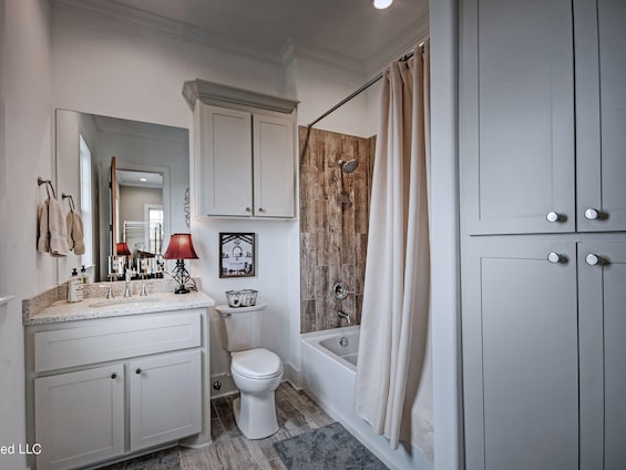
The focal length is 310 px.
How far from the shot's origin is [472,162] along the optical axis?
1.15 meters

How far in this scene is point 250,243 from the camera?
8.89 ft

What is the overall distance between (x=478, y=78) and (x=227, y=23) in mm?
2097

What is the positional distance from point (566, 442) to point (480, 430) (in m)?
0.26

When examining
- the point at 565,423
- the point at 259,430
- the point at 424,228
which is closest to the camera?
the point at 565,423

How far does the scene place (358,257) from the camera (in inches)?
116

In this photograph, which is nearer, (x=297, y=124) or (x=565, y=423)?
(x=565, y=423)

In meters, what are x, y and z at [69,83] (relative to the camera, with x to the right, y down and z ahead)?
(-1.67, -1.04, 2.03)

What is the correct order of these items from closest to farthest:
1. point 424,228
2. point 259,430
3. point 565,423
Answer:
point 565,423
point 424,228
point 259,430

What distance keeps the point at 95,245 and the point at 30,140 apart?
2.60ft

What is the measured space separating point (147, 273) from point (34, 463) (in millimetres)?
1185

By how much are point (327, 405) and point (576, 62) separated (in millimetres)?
2345

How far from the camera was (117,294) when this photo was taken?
84.3 inches

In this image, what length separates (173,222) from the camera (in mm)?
2374

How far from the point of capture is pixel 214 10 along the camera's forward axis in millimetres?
2249

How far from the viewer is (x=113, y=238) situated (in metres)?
2.19

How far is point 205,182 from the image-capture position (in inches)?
90.3

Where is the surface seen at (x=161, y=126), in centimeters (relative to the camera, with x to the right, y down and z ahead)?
(-117, -83, 232)

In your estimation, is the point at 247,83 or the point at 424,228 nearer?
the point at 424,228

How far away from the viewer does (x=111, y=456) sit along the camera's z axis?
1.66 metres

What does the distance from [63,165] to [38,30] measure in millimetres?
776

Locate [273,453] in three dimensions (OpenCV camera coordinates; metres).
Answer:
(-0.24, 1.32, 1.85)

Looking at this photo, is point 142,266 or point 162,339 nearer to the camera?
point 162,339
